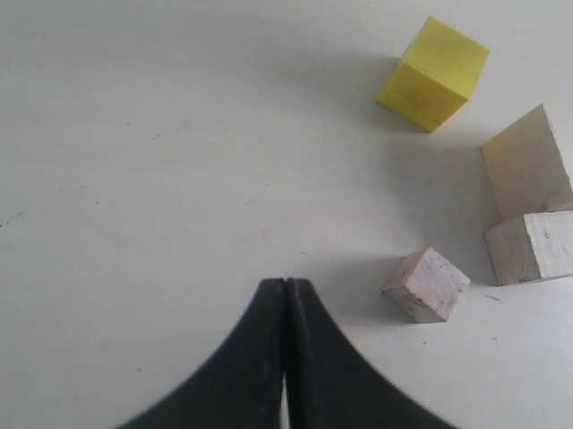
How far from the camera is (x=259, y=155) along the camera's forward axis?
0.37 m

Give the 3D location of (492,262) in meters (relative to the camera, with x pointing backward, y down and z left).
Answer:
(-0.378, 0.058, -0.177)

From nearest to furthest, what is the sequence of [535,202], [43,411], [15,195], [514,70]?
1. [43,411]
2. [15,195]
3. [535,202]
4. [514,70]

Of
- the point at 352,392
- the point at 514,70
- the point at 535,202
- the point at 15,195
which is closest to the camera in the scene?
the point at 352,392

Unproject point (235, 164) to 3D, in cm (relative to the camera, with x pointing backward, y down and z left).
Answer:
(-36.4, -2.5, 4.2)

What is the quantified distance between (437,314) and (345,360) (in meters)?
0.27

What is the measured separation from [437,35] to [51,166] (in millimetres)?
326

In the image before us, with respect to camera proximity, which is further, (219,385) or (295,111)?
(295,111)

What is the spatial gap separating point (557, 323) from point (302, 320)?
1.230 feet

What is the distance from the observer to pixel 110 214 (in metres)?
0.33

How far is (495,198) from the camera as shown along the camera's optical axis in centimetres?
40.6

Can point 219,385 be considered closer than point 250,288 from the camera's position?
Yes

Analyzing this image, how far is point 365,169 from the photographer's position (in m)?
0.39

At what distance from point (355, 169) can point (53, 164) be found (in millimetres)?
242

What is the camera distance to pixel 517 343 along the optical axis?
1.197 ft

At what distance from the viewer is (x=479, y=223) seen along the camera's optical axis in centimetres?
39.5

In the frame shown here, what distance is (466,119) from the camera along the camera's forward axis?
42.9 centimetres

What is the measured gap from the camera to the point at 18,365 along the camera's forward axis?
287 mm

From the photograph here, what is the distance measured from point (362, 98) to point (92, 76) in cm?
23.5

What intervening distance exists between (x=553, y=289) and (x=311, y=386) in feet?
1.30

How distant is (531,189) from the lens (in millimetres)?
363

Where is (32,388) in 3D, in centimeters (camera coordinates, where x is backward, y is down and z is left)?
(-28.5, 12.4, 16.2)

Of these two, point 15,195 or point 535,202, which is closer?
point 15,195
